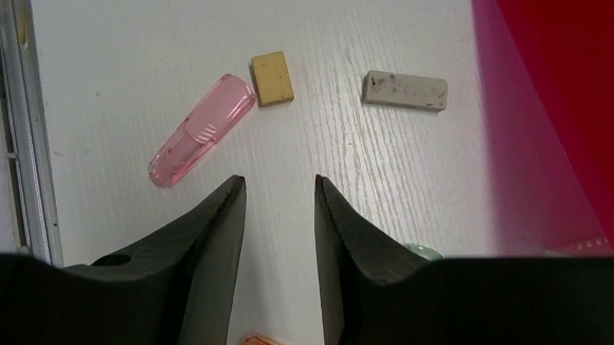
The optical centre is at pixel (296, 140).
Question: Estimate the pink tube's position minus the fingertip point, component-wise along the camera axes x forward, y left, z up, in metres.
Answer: [0.118, 0.055, 0.023]

